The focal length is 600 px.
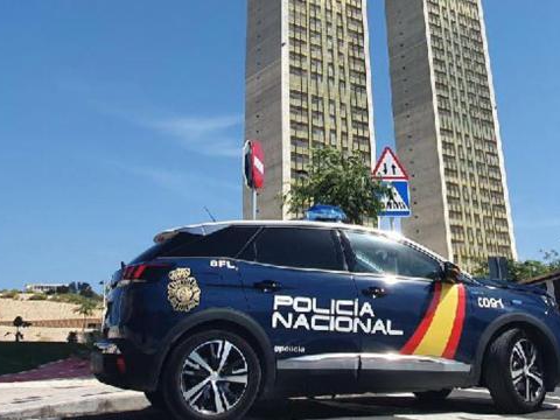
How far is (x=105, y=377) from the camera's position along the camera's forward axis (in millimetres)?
4710

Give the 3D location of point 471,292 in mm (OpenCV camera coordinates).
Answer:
(1843, 790, 5697)

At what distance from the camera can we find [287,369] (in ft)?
15.8

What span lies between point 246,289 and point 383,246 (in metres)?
1.52

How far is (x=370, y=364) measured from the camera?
5.04 m

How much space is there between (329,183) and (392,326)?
14941 millimetres

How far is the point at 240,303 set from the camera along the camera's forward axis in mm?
4788

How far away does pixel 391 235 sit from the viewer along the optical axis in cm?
575

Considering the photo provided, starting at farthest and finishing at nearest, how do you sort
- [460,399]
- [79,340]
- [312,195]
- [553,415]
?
[79,340] > [312,195] > [460,399] > [553,415]

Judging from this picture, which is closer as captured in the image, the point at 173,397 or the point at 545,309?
the point at 173,397

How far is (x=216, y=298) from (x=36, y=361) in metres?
35.0

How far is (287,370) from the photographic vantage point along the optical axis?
4.81 meters

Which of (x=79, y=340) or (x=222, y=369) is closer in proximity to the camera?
(x=222, y=369)

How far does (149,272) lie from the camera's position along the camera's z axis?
4.75m

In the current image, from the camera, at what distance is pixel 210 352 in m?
4.70

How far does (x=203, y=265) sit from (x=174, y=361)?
2.53ft

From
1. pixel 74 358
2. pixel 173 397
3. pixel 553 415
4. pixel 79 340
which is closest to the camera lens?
pixel 173 397

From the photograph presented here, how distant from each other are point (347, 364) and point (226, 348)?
40.2 inches

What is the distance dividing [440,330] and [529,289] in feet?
4.58

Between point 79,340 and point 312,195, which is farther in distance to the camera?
point 79,340

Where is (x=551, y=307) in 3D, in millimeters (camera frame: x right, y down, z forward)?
(2799, 1006, 6092)

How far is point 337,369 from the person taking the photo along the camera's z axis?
4.92m

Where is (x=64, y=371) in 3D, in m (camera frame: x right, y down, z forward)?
(-9.78, 7.35, 27.68)
